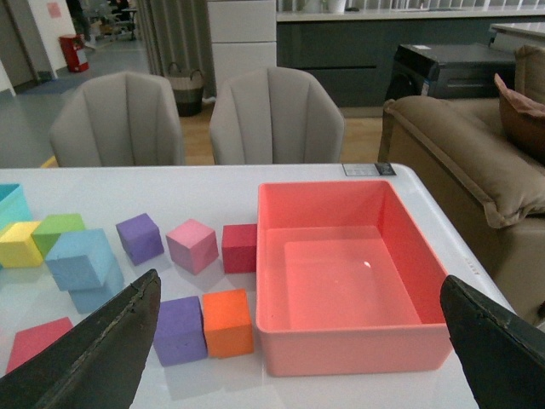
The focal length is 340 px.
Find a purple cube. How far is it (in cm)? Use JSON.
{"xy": [179, 340], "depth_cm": 41.9}
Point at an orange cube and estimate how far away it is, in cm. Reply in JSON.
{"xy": [226, 310], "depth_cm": 44.4}
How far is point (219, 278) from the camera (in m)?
0.583
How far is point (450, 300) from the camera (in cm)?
9.5
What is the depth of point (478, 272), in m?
0.584
